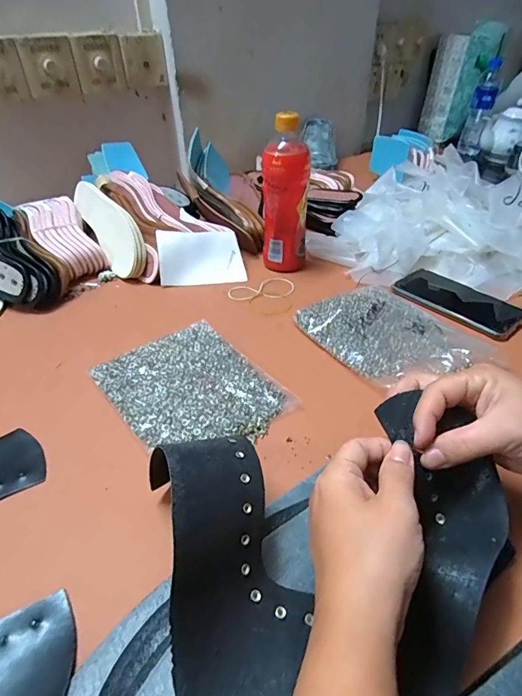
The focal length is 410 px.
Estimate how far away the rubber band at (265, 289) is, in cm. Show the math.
Endpoints: (227, 292), (295, 287)
Actual size ≈ 9.7 cm
Size in the image = √((295 − 227)² + (292 − 287)²) = 68 px
Distance = focal length × actual size / size in the image = 410 × 9.7 / 68 = 58.5 cm
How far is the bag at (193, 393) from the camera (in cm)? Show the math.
Endpoints: (91, 370), (296, 403)
Actual size ≈ 21.6 cm
Size in the image = √((296 − 91)² + (403 − 370)²) = 208 px
Distance = focal length × actual size / size in the image = 410 × 21.6 / 208 = 42.6 cm
